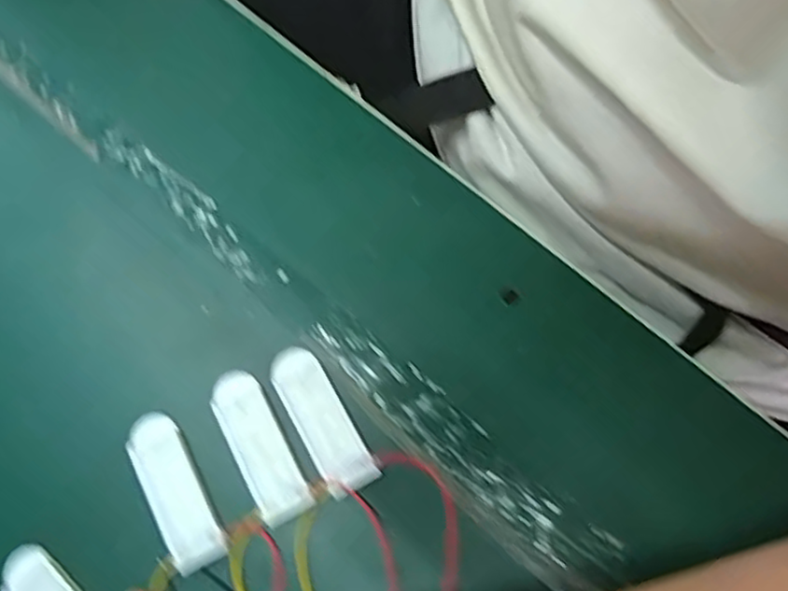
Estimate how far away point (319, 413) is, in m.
0.27
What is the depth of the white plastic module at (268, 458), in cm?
26.7
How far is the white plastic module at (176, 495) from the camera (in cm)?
26.5
